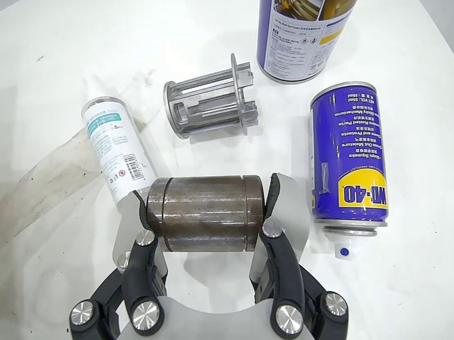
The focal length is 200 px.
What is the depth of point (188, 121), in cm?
14.0
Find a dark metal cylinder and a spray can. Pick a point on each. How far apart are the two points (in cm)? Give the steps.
Dark metal cylinder: pixel (204, 218), depth ≈ 10.7 cm
Spray can: pixel (348, 158), depth ≈ 11.7 cm
Gap across the image ≈ 9.4 cm
Depth gap = 11.7 − 10.7 = 1.0 cm
Distance = √(gap across the image² + depth gap²) = √(9.4² + 1.0²) = 9.5 cm
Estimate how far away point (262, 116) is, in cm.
17.4
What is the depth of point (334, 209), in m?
0.12
